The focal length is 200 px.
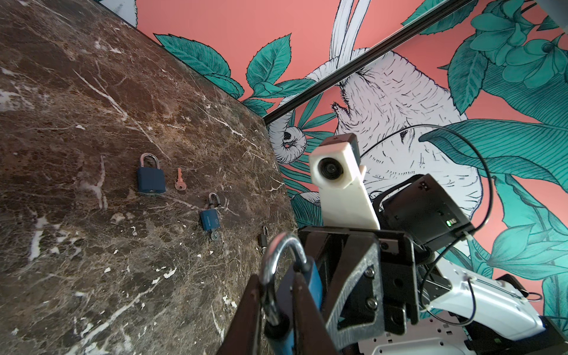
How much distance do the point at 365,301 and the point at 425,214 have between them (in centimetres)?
11.7

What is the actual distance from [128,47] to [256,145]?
0.42 m

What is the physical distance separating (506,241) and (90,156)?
0.99 m

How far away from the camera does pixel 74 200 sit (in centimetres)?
23.0

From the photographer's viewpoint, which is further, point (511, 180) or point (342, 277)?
point (511, 180)

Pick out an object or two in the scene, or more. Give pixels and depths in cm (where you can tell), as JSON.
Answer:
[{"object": "tiny black padlock", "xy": [264, 238]}, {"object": "larger dark padlock", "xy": [151, 179], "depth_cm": 30.9}, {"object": "loose key", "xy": [180, 182], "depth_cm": 36.7}, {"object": "smaller blue padlock", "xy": [210, 216], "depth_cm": 38.4}]

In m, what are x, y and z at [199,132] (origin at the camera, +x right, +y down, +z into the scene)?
(-0.186, -0.086, 0.474)

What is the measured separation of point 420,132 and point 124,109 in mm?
844

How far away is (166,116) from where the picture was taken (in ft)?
1.32

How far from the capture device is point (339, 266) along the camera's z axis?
0.453 feet

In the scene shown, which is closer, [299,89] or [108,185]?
[108,185]

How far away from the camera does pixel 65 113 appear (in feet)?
0.83

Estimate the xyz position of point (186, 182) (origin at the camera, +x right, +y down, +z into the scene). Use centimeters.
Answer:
(-17.6, 2.0, 38.4)

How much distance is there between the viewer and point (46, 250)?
19.8 centimetres

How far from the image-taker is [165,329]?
261mm

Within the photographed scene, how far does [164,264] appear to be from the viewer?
0.29 m

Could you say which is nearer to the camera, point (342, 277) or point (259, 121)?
point (342, 277)

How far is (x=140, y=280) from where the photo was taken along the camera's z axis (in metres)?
0.26
